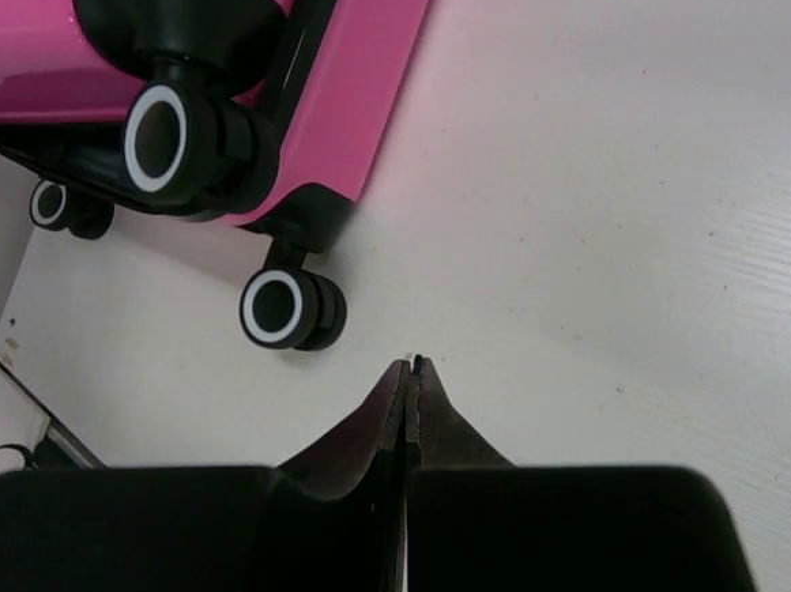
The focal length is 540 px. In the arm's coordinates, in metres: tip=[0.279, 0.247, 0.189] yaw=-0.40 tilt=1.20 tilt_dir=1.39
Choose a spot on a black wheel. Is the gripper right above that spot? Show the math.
Black wheel: at (281, 310)
Spot straight below the gripper: (573, 405)
Error right in the picture ≈ -0.164 m
Error up in the picture ≈ 0.063 m
Picture right, in the arm's axes = (cos(yaw), sin(yaw)) = (cos(-0.40), sin(-0.40)) = (0.921, -0.389)
Picture up, in the arm's axes = (-sin(yaw), cos(yaw)) = (0.389, 0.921)
Move = error right · picture right + error up · picture up = -0.164 · (0.921, -0.389) + 0.063 · (0.389, 0.921) = (-0.127, 0.122) m
Target = tip + move = (0.279, 0.247) + (-0.127, 0.122) = (0.152, 0.369) m
Length of the move = √((-0.127)² + 0.122²) = 0.176 m
Lined up (within 0.02 m)? 0.176 ≥ 0.02, so no
